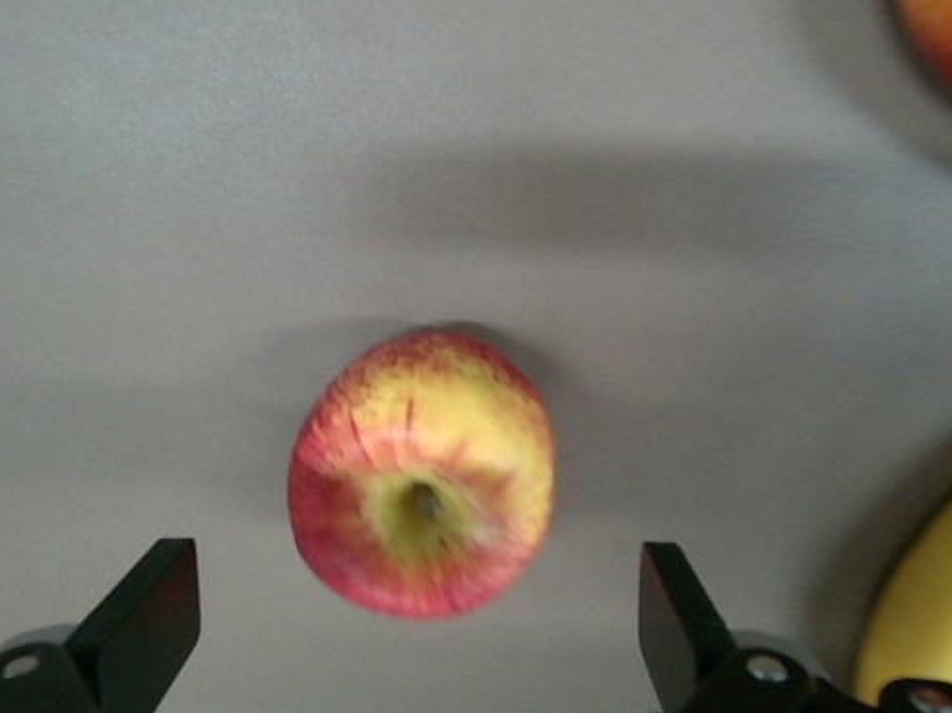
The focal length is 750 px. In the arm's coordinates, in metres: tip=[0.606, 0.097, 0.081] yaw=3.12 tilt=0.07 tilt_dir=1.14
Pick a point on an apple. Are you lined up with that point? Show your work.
Apple: at (421, 471)
Spot straight below the gripper: (427, 528)
Gap right in the image ≈ 0.000 m
Gap up in the image ≈ 0.017 m
Image right, in the arm's axes = (cos(yaw), sin(yaw)) = (cos(3.12), sin(3.12)) = (-1.000, 0.022)
Image up, in the arm's axes = (-sin(yaw), cos(yaw)) = (-0.022, -1.000)
Move = gap right × image right + gap up × image up = 0.000 × (-1.000, 0.022) + 0.017 × (-0.022, -1.000) = (0.000, -0.017) m
Target = tip + move = (0.606, 0.097) + (0.000, -0.017) = (0.606, 0.080) m
Length of the move = √(0.000² + (-0.017)²) = 0.017 m
Lined up (within 0.02 m)? 0.017 < 0.02, so yes
